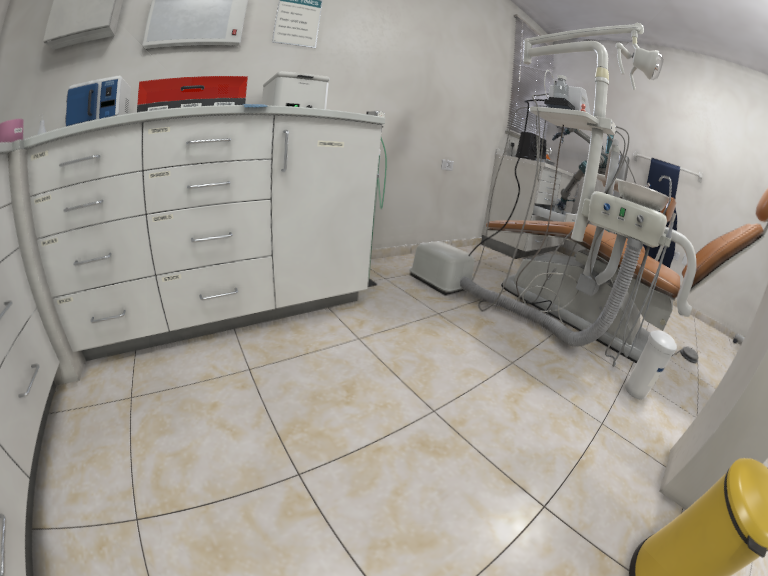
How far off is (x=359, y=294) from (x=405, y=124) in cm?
117.3

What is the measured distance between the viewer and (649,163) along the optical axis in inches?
75.66

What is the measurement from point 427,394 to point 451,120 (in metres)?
1.96

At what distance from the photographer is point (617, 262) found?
1.04m

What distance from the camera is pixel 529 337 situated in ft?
4.41

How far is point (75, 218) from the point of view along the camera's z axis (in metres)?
0.58

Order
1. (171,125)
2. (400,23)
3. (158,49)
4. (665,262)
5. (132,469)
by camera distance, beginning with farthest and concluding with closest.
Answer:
1. (665,262)
2. (400,23)
3. (158,49)
4. (171,125)
5. (132,469)

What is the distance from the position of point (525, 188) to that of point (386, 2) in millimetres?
1801

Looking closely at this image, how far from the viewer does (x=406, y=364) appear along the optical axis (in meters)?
1.11

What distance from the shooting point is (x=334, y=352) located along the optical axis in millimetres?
1131

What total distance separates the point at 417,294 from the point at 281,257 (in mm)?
816

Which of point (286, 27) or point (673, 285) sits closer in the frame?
point (673, 285)

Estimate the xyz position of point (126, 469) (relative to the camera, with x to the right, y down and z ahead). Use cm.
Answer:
(-70.0, 49.3, 49.8)

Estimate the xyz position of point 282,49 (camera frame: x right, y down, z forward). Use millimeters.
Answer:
(-533, -1252, 1175)

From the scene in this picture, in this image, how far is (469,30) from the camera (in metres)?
1.70

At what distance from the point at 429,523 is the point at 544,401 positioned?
0.64 metres

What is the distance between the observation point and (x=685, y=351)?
118.7 centimetres

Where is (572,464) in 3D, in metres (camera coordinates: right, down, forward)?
(0.575, 0.538, 0.685)

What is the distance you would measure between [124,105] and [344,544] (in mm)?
1610

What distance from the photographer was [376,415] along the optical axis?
2.845ft

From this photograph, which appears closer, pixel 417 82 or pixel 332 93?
pixel 332 93

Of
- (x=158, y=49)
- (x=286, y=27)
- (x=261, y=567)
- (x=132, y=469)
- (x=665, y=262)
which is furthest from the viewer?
(x=665, y=262)
